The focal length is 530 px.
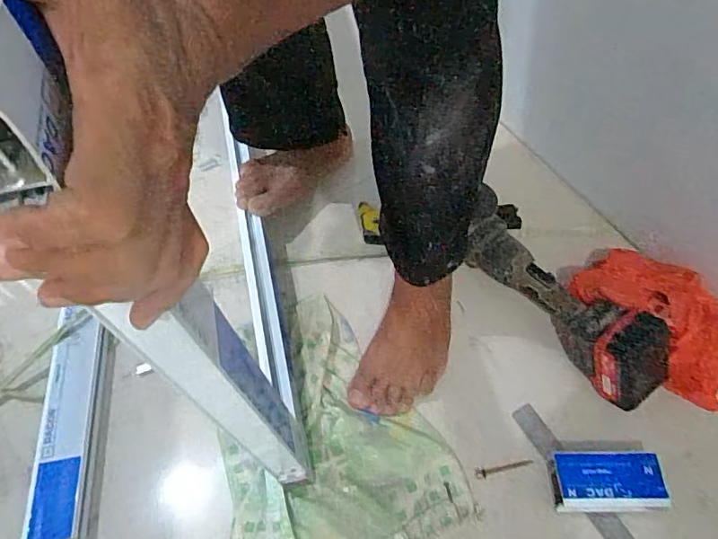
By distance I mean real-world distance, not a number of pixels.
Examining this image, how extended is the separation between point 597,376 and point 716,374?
0.126 metres

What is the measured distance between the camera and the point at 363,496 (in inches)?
24.60

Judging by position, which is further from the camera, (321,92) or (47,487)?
(321,92)

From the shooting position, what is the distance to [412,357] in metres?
0.697

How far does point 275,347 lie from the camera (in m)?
0.687

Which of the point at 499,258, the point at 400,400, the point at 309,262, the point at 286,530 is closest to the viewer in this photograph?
the point at 286,530

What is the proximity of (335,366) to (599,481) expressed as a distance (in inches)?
13.59

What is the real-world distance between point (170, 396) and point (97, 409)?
9.8cm

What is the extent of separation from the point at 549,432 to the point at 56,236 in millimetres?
619

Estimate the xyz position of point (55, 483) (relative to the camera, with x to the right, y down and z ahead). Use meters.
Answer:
(-0.364, 0.257, 0.635)

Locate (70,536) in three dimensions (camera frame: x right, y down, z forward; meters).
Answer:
(-0.332, 0.307, 0.610)

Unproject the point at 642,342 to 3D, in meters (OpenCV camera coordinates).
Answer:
(0.337, 0.087, 0.631)

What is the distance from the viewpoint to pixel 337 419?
67.0 centimetres

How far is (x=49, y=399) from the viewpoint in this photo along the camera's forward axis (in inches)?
27.35

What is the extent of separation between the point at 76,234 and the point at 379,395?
21.14 inches

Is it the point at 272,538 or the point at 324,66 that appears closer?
the point at 272,538

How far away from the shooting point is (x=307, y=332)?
0.747 m

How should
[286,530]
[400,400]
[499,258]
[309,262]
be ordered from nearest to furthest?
[286,530] < [400,400] < [499,258] < [309,262]

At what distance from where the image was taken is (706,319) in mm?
624

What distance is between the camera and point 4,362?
763 millimetres

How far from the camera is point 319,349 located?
72.5 centimetres

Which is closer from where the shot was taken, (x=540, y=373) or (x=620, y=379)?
(x=620, y=379)

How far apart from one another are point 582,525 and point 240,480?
404 millimetres
